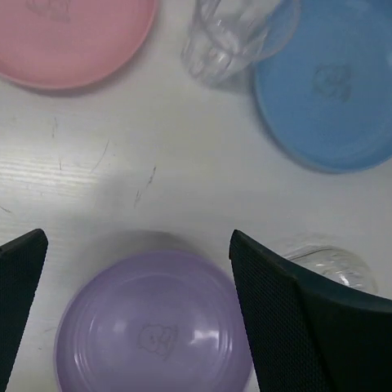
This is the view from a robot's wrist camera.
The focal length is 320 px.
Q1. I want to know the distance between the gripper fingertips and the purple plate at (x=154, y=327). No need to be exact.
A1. 0.21 m.

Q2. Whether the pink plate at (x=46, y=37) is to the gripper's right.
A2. No.

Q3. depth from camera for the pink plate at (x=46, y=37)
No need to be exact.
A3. 0.30 m.

